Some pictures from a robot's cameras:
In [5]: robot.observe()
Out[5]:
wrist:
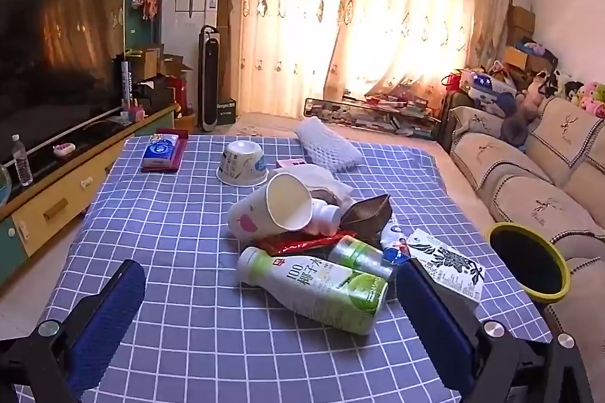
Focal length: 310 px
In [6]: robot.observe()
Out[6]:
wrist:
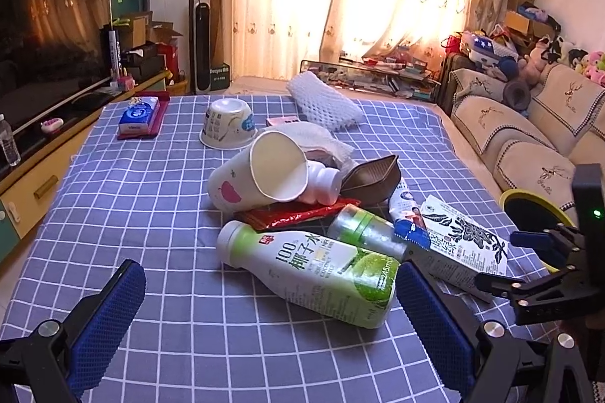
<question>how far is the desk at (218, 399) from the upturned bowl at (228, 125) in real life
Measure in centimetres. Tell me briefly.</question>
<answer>approx 35.1 cm</answer>
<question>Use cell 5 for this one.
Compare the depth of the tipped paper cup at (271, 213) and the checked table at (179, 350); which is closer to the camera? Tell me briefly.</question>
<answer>Closer: the checked table</answer>
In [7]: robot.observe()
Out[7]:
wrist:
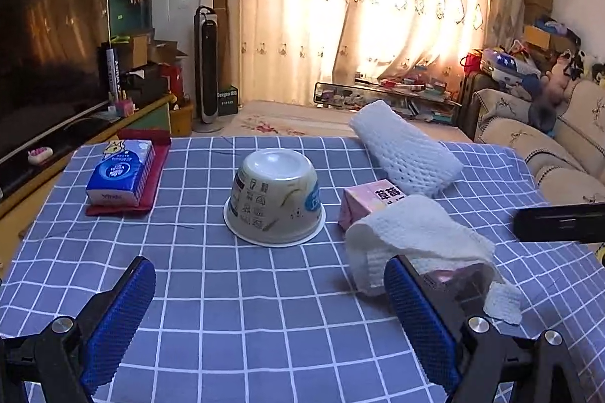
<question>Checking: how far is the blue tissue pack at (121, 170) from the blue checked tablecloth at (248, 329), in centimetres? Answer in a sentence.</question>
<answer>It comes to 19.2 cm.</answer>
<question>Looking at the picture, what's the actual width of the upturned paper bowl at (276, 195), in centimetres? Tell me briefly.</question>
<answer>Approximately 7.5 cm.</answer>
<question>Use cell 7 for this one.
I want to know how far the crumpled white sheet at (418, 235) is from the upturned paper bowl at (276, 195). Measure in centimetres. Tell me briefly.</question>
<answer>Best guess: 10.9 cm.</answer>
